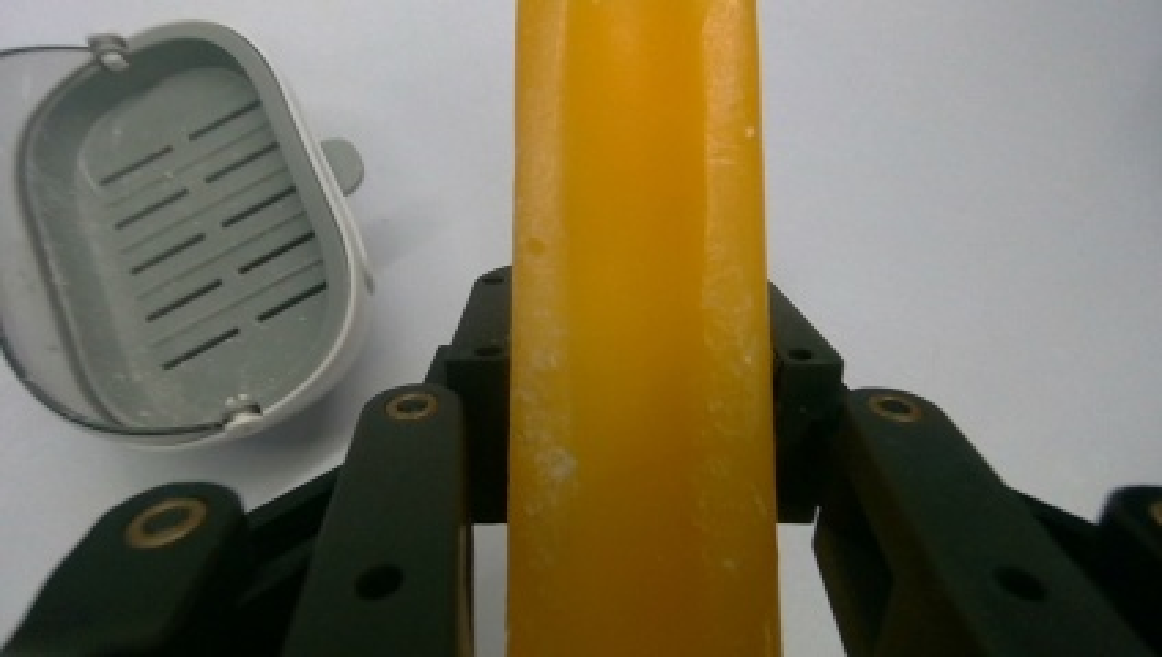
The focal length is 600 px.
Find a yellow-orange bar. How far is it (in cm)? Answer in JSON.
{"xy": [642, 559], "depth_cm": 7.0}
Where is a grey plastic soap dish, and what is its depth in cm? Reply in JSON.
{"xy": [187, 283], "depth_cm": 17.7}
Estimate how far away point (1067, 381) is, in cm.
25.0
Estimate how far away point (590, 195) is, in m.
0.075
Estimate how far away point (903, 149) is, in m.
0.268
